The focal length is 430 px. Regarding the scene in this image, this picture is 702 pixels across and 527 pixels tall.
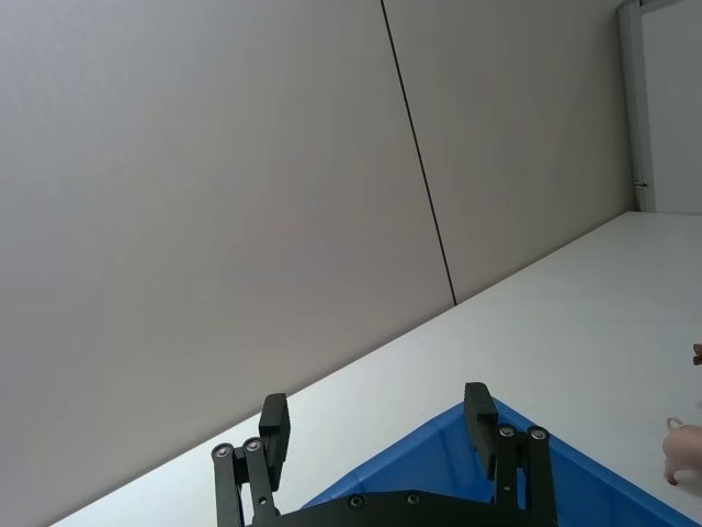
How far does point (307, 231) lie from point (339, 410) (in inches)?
8.46

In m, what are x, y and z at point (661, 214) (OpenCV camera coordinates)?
(0.527, -0.072, 0.730)

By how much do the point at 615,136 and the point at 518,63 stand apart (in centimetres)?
24.9

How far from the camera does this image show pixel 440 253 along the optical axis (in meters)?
0.634

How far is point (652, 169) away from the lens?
28.04 inches

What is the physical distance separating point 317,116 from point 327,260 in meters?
0.177

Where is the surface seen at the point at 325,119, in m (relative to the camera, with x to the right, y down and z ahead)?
(-0.034, -0.168, 0.528)

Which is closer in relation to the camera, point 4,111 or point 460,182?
point 4,111

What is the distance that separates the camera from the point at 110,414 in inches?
17.99

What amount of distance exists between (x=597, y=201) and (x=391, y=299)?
0.431 meters

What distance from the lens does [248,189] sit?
19.59 inches

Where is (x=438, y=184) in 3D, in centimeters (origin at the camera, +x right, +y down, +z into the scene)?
(12.1, -10.2, 61.3)

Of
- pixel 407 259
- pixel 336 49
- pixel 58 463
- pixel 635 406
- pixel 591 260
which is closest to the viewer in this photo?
pixel 635 406

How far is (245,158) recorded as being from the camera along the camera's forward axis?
0.491 metres

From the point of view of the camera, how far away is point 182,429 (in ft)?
1.624

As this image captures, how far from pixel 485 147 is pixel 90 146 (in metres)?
0.504

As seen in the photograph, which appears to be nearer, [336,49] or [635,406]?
[635,406]

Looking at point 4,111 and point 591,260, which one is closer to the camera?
point 4,111

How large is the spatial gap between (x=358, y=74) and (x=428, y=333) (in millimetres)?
352

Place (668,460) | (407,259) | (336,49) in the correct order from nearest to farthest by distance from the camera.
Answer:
(668,460), (336,49), (407,259)

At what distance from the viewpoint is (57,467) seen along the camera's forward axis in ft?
1.445

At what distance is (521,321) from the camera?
1.847 ft

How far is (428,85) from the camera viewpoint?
580 mm
